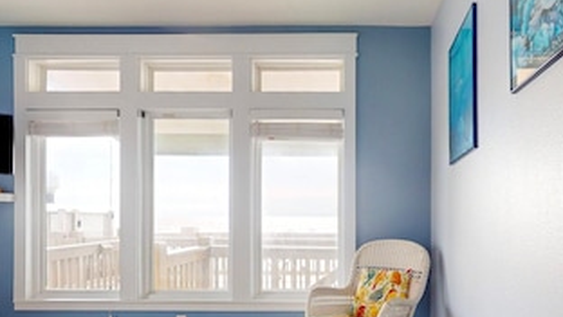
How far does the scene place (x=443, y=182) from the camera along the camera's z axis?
278cm

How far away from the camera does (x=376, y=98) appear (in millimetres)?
3500

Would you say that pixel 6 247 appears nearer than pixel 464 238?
No

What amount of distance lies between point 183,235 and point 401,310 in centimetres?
189

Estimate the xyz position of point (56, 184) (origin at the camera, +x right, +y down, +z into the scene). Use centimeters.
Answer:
(-167, 23, 396)

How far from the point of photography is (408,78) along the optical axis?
3.47 m

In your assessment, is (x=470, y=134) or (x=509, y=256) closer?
(x=509, y=256)

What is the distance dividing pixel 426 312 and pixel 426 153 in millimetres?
1169

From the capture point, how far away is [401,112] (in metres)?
3.46

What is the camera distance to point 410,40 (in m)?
3.51

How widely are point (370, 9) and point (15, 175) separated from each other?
2.85 metres

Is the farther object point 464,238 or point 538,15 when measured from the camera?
point 464,238

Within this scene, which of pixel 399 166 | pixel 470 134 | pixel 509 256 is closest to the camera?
pixel 509 256

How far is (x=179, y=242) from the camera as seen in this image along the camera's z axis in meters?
3.78

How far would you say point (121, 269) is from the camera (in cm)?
364

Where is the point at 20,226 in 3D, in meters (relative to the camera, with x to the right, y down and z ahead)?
(-1.87, 0.53, 3.82)

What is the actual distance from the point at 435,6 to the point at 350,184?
134cm

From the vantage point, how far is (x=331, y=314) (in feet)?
9.66

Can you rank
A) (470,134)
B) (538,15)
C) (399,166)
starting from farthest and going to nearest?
(399,166) → (470,134) → (538,15)

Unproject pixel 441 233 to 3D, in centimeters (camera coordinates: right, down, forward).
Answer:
(102, 48, 283)

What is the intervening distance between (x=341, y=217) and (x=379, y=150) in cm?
57

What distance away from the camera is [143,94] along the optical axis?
378cm

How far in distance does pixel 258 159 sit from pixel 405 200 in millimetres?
1139
